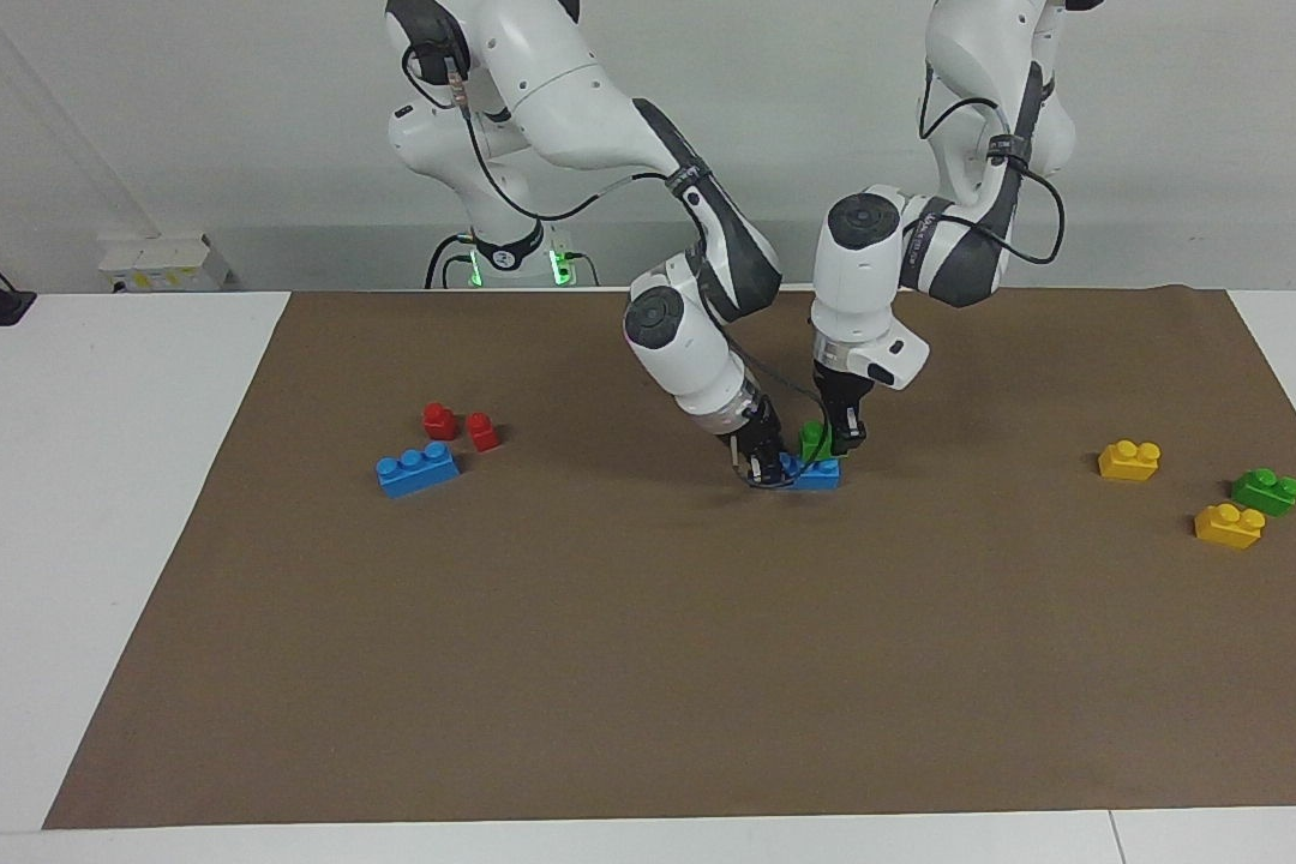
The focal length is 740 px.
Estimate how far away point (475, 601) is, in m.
0.917
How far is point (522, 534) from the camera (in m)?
0.970
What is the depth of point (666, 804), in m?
0.786
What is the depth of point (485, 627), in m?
0.897
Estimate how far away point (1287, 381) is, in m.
1.152
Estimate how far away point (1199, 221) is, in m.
1.980
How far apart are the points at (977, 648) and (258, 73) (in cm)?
176.6
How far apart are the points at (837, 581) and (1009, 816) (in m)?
0.315
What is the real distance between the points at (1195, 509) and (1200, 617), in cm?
15.8
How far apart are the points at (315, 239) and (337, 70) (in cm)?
49.9
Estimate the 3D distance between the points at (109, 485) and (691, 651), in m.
0.826
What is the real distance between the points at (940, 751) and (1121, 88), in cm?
154.3
